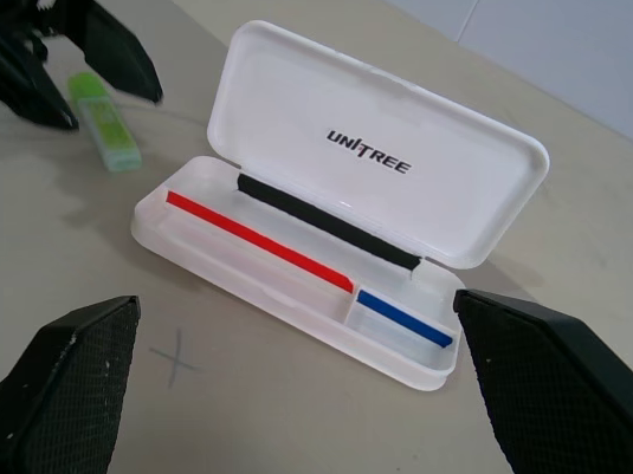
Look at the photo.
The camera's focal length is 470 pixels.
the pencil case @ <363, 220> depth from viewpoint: 0.326 meters.
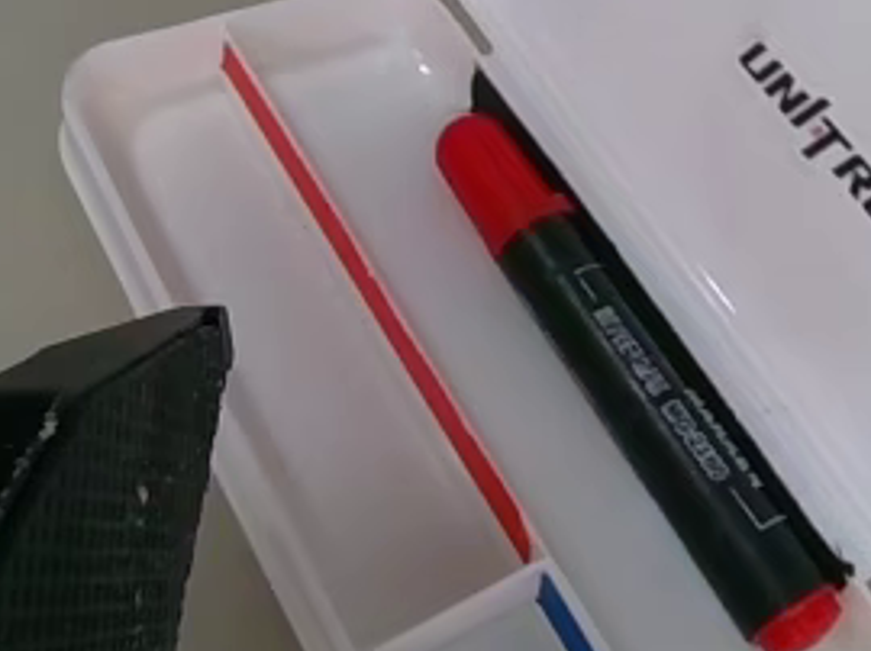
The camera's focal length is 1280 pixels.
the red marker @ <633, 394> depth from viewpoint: 0.251 meters.
